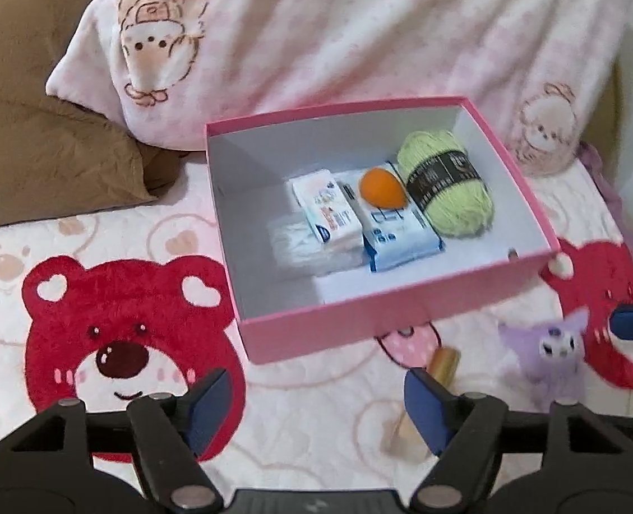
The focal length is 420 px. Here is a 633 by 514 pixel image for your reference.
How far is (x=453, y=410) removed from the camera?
95 mm

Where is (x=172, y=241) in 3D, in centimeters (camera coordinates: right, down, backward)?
(-15.2, -1.8, -42.8)

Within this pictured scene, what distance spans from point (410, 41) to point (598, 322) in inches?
15.20

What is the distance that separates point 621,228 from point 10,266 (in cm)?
79.7

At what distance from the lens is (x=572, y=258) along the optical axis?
17.97 inches

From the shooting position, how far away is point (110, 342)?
0.366 m

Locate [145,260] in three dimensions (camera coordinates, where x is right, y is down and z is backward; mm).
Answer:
(-178, 2, -413)

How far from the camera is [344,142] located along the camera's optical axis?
0.440 m

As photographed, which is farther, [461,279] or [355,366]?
[355,366]

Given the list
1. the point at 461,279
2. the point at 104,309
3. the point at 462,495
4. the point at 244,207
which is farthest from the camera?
the point at 244,207

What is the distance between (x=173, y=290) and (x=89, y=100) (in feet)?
0.716

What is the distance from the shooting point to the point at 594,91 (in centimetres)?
43.0

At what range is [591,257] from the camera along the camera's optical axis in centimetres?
45.7

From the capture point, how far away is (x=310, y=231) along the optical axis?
0.421m

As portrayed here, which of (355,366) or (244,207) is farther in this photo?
(244,207)

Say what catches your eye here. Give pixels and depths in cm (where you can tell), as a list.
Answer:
- white tissue pack [327, 207]: 40.2 cm
- pink box [388, 314]: 34.4 cm
- gold-capped bottle [442, 367]
- orange sponge [383, 188]: 42.7 cm
- blue wipes pack [400, 241]: 42.6 cm
- purple plush toy [557, 353]: 36.2 cm

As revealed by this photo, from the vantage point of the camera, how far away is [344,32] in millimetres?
379

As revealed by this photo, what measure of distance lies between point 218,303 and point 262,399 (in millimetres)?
104
